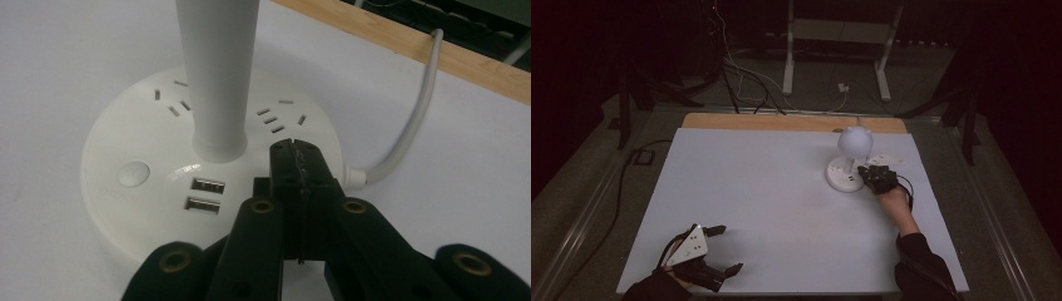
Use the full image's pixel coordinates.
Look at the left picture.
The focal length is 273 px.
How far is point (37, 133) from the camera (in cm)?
14.8
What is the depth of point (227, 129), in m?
0.104
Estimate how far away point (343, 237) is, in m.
0.065
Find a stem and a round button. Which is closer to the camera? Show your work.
Stem: pixel (215, 75), depth ≈ 8.4 cm
Round button: pixel (133, 175), depth ≈ 10.9 cm
Comparison: 8.4 < 10.9
Answer: stem
